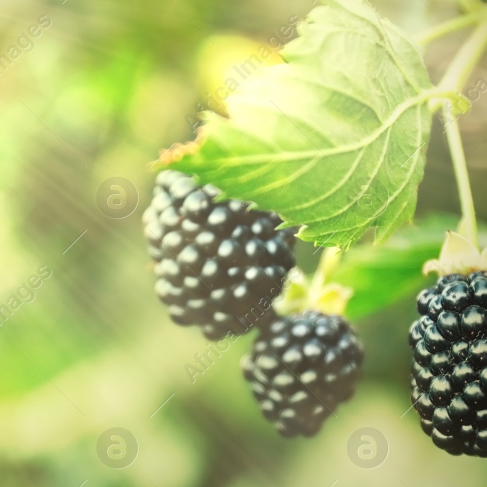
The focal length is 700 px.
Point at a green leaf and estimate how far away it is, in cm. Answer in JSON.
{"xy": [391, 266], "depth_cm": 11.2}
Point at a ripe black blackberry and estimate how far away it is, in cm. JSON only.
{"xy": [476, 362], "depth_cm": 8.9}
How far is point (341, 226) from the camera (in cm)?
8.9
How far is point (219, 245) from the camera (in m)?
0.105
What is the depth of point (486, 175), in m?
0.142
